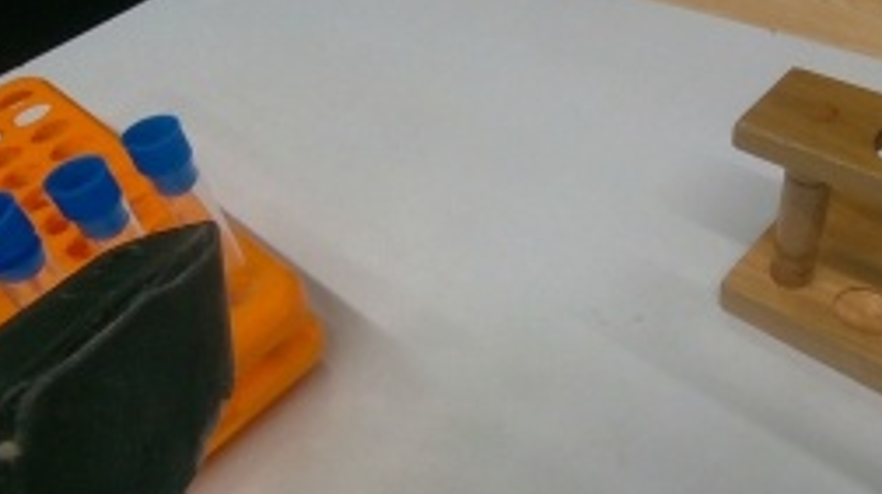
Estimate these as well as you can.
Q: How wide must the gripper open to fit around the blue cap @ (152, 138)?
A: Approx. 0.015 m.
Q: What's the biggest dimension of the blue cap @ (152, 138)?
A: Approx. 0.022 m.
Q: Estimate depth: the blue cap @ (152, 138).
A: Approx. 0.207 m.
